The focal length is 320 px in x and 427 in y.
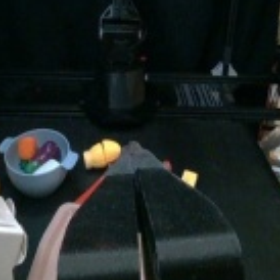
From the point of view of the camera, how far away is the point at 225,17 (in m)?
0.90

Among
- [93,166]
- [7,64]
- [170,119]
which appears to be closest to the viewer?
[93,166]

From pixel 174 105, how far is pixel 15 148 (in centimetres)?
41.4

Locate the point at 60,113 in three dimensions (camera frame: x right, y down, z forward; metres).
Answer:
(-0.202, -0.051, 0.804)

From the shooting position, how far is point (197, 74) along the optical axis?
3.148 feet

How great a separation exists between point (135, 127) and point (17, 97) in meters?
0.36

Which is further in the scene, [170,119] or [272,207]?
[170,119]

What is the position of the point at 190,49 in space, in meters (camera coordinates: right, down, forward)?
(0.149, -0.198, 0.935)

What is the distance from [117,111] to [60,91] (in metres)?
0.24

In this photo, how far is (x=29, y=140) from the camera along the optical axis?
2.049ft

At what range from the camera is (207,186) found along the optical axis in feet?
2.06

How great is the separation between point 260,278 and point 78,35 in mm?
690

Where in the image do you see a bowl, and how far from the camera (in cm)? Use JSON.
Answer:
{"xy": [39, 156], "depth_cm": 62.1}

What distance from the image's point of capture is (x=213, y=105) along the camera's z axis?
860mm

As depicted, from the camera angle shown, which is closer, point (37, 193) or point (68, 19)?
point (37, 193)

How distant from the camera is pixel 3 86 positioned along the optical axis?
3.009 feet

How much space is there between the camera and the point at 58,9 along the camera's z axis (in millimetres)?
900

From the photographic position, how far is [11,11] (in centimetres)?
90.3
